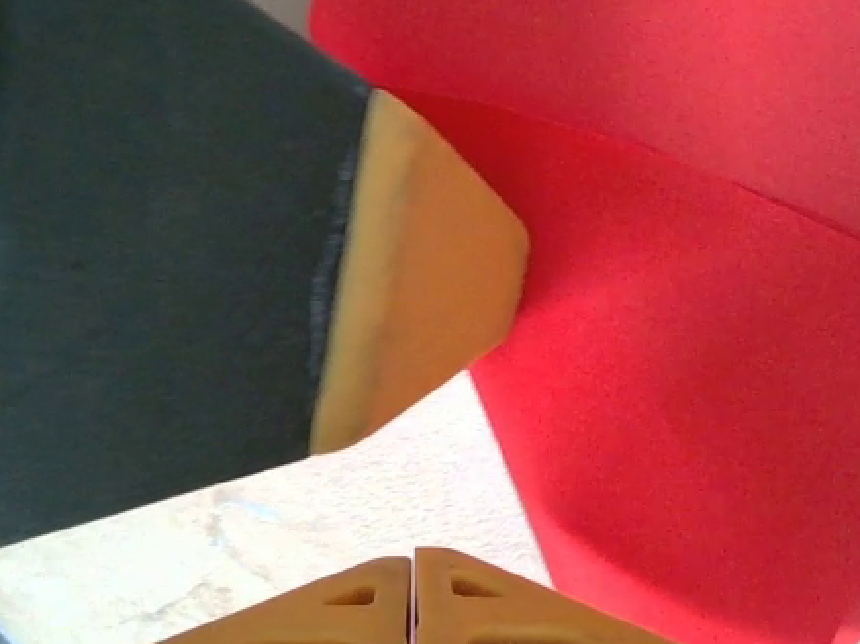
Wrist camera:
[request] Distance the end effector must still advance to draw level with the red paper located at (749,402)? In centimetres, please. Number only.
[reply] 0.9
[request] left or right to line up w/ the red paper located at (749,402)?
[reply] right
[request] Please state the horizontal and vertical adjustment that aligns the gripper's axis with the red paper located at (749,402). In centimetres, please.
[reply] right 4.0 / up 2.1
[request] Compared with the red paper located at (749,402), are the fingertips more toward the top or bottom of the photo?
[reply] bottom
